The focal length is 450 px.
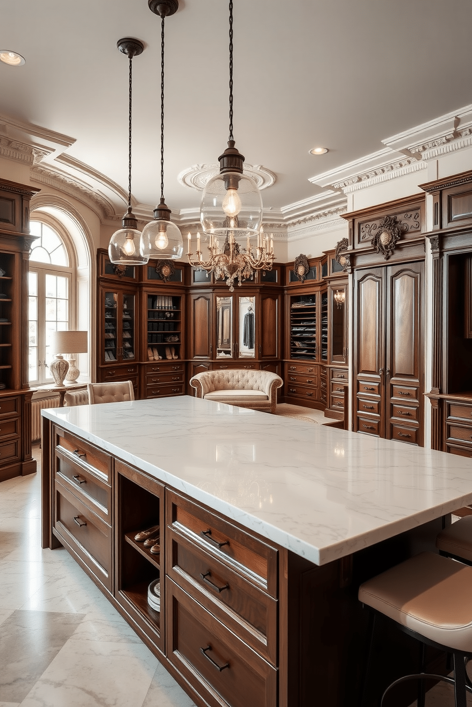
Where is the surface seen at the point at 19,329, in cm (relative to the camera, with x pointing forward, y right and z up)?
(439, -211, 24)

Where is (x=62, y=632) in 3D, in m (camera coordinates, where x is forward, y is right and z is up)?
(2.11, -0.81, -1.31)

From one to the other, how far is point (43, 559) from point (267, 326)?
6.00 meters

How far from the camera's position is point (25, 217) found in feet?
14.4

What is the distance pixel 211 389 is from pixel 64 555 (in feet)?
14.9

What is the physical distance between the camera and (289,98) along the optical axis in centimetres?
380

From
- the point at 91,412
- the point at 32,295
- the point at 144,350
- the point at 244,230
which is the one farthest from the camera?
the point at 144,350

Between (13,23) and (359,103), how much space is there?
2675 millimetres

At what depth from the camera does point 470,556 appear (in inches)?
61.3

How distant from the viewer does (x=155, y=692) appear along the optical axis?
174 centimetres

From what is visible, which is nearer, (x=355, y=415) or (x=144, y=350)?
(x=355, y=415)

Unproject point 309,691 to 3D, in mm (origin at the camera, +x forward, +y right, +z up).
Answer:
(1227, 199, -920)

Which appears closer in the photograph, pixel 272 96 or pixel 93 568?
pixel 93 568

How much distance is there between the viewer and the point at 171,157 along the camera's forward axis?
5227mm

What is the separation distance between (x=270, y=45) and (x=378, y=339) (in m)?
2.83

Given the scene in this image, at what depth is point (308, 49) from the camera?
123 inches

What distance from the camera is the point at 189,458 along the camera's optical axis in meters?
1.76

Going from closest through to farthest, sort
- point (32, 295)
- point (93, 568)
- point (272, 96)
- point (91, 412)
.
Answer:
point (93, 568) < point (91, 412) < point (272, 96) < point (32, 295)

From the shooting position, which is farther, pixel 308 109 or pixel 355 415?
pixel 355 415

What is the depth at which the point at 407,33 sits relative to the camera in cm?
295

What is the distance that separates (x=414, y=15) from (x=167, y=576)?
341 cm

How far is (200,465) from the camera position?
1657mm

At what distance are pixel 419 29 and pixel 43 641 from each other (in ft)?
13.4
